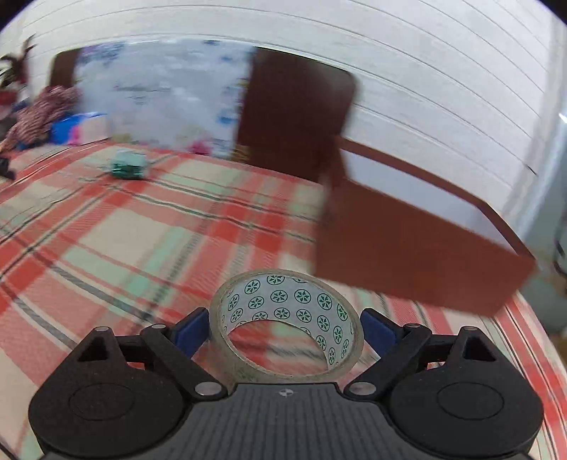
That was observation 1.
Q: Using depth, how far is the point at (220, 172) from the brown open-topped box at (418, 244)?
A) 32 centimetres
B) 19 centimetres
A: A) 32 centimetres
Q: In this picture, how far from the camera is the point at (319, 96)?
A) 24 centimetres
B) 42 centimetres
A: B) 42 centimetres
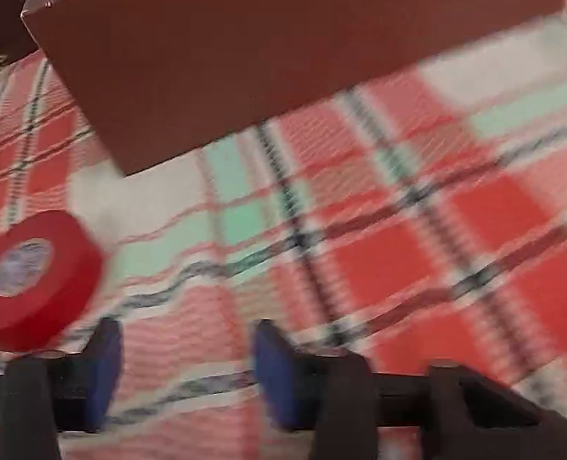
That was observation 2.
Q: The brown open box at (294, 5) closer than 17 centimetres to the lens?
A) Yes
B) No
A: B) No
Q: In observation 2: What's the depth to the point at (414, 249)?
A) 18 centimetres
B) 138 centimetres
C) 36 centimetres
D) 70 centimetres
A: A) 18 centimetres
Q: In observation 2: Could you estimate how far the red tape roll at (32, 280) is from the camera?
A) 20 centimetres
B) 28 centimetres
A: A) 20 centimetres
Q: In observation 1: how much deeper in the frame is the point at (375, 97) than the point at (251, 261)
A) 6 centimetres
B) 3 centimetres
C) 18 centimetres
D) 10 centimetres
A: C) 18 centimetres
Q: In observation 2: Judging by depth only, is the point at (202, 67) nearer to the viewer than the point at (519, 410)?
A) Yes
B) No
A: B) No
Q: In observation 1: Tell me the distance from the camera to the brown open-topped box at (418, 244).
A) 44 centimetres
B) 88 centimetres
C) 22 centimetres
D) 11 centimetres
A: C) 22 centimetres
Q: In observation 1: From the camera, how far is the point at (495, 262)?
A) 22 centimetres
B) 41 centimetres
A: A) 22 centimetres
